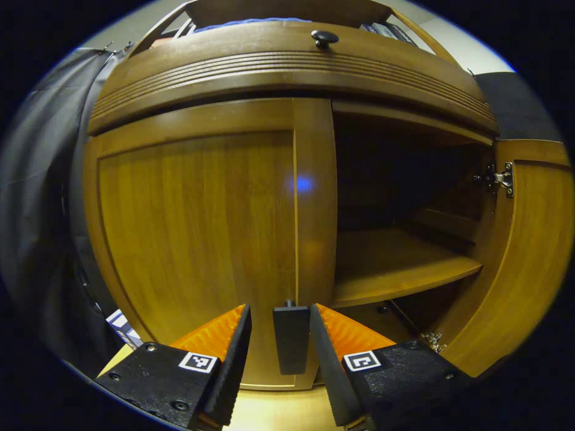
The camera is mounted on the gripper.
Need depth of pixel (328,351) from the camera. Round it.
7 cm
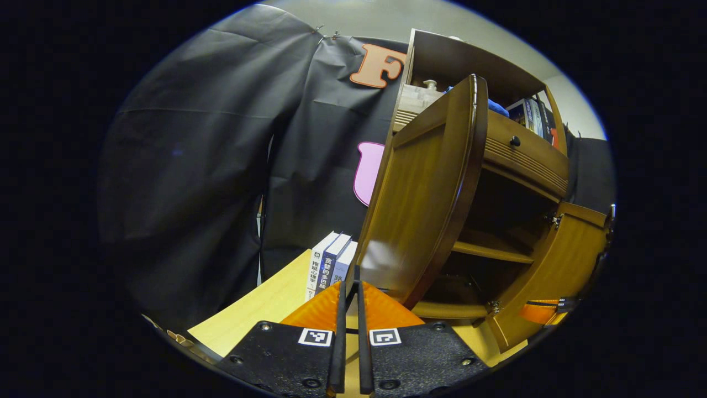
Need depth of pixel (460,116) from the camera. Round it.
10 cm
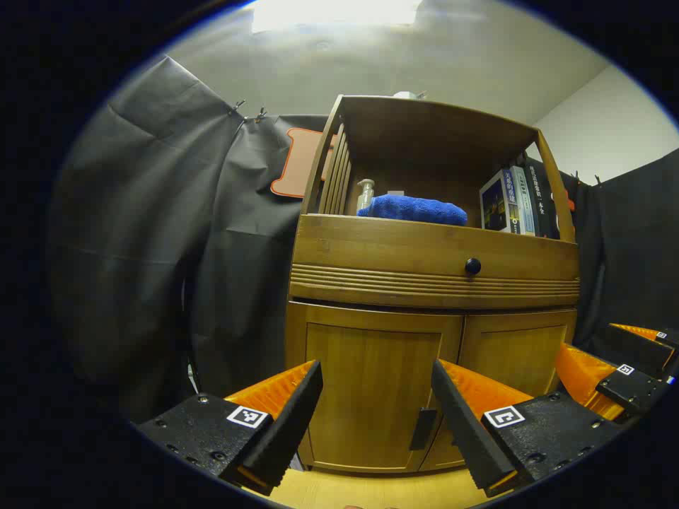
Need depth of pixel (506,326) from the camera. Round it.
27 cm
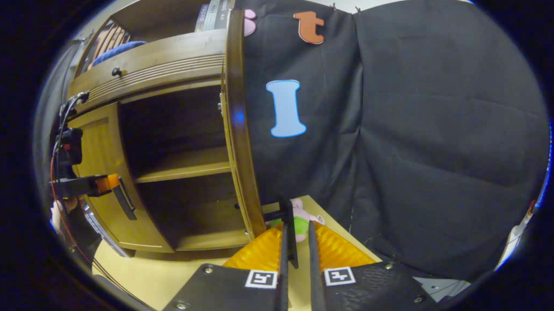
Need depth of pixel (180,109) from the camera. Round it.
51 cm
